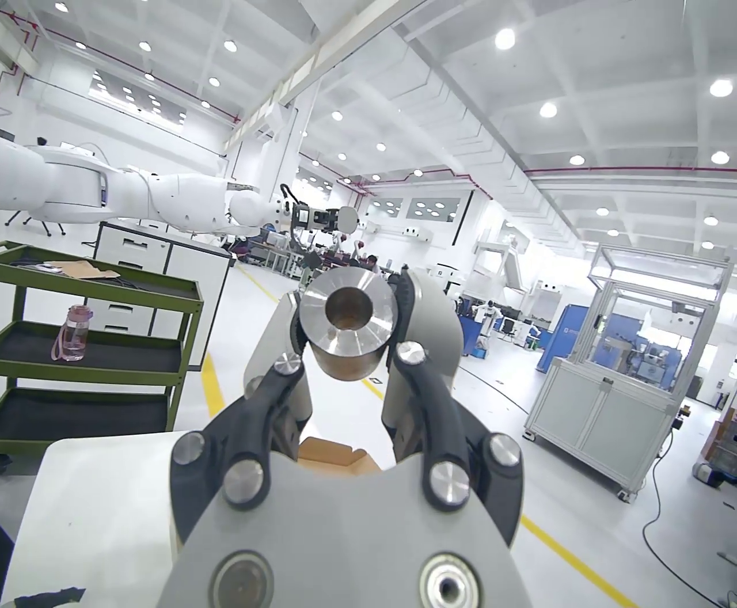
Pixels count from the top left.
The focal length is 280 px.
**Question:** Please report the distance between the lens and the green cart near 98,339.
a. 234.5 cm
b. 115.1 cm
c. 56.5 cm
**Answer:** b. 115.1 cm

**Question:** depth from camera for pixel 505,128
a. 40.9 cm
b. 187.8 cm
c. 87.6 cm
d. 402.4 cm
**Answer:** d. 402.4 cm

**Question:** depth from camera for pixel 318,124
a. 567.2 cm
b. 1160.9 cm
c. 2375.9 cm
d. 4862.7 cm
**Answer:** a. 567.2 cm

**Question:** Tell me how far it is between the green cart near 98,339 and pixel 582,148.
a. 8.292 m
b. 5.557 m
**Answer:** b. 5.557 m

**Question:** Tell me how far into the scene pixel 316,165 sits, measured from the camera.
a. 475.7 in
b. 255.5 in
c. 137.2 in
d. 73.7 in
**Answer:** b. 255.5 in

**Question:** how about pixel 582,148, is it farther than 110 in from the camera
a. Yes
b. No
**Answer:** a. Yes

